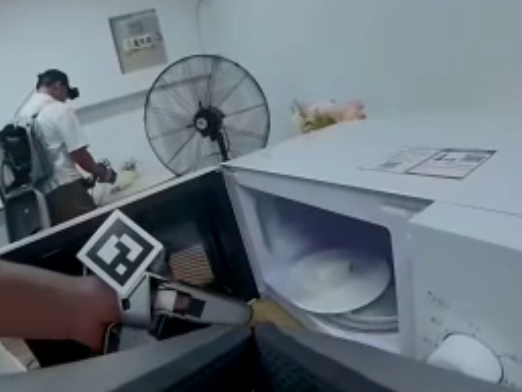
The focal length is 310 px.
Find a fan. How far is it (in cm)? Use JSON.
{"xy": [206, 108], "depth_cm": 178.0}
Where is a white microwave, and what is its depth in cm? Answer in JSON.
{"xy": [482, 214], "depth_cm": 13.1}
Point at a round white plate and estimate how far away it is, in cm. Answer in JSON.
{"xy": [338, 279], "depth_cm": 41.1}
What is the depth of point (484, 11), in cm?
74.3
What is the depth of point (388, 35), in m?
1.102
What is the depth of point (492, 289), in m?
0.114
